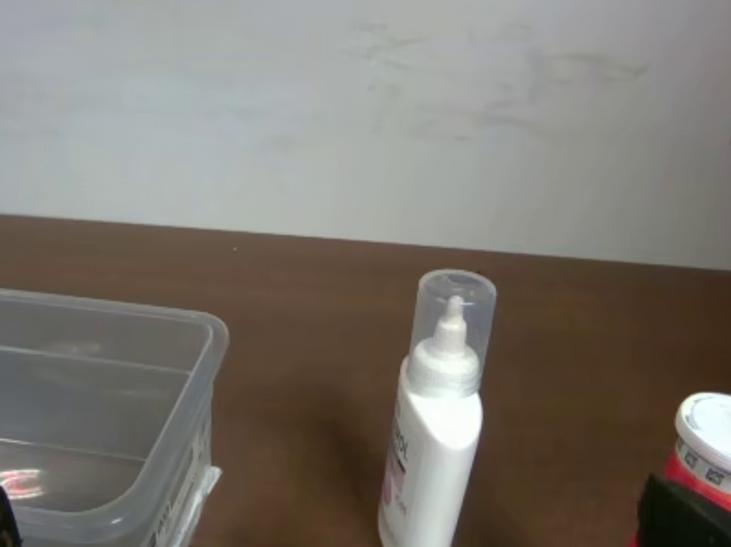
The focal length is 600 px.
Operator: Tell me which way, left or right, the TCP should go for the white bottle.
Robot: Right
Operator: What's the along-axis gap between the gripper tips and the white bottle? A rough figure will do.
Robot: 12 centimeters
